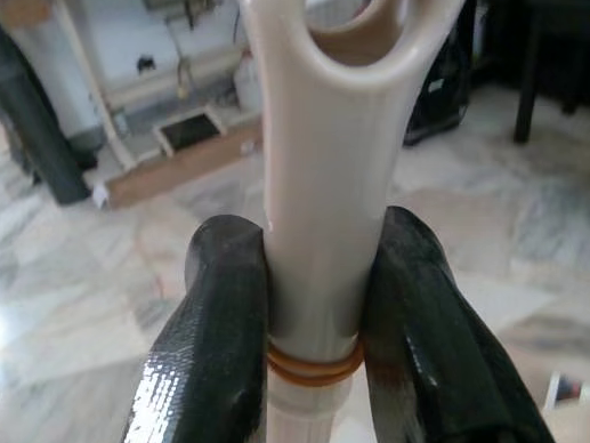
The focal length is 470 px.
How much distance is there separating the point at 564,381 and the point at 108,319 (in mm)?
988

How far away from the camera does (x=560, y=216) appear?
1.210 metres

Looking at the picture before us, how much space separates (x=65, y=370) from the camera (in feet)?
3.408

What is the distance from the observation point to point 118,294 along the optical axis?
121.4cm

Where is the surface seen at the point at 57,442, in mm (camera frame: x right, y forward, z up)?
(-467, 911, -435)

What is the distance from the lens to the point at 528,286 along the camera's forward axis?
3.457 feet

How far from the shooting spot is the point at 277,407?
0.101 metres

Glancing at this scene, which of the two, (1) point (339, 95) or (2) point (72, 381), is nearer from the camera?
(1) point (339, 95)

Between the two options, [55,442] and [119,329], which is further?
[119,329]

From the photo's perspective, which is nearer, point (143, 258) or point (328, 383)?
point (328, 383)

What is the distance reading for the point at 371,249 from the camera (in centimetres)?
8.1

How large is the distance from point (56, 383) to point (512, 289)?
3.375 ft

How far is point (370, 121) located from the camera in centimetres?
6.3

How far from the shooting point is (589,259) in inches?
42.88

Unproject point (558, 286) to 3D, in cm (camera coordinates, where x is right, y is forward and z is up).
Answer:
(57.7, 104.3, -14.1)

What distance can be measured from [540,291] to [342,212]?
3.646ft

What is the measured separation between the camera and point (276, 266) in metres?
0.082

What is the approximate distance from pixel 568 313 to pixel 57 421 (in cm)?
107.3

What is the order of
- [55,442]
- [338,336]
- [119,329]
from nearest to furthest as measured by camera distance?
[338,336]
[55,442]
[119,329]

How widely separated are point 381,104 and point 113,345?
1145 millimetres

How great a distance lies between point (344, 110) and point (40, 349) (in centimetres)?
124.5

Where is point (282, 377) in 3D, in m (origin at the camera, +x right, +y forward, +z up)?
(-0.003, 0.093, -0.031)

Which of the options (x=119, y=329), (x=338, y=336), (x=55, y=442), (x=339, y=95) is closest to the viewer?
(x=339, y=95)
